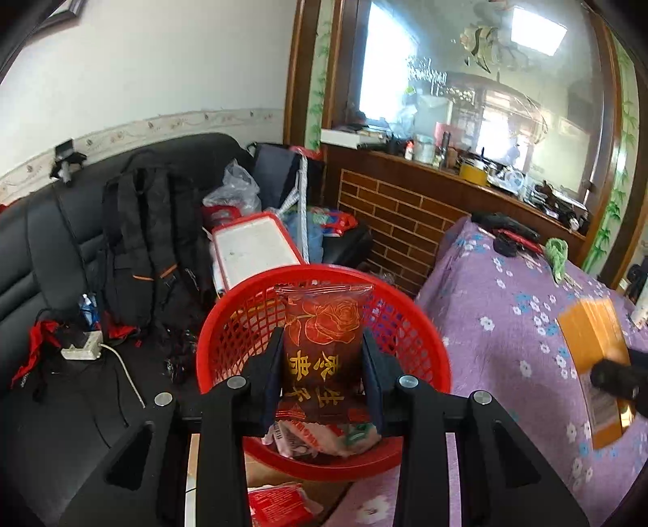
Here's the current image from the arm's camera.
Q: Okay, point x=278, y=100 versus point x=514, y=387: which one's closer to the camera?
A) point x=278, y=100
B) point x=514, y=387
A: B
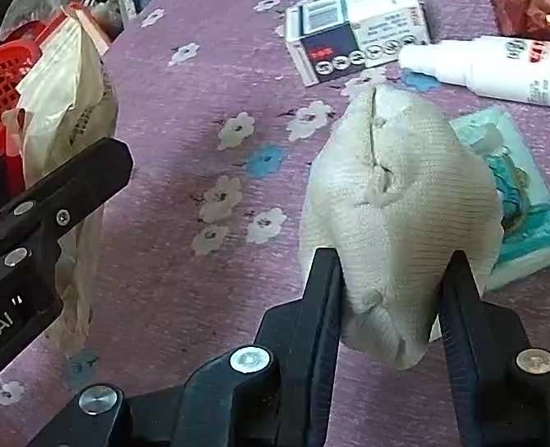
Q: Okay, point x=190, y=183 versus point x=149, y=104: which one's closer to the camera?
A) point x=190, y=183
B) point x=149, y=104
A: A
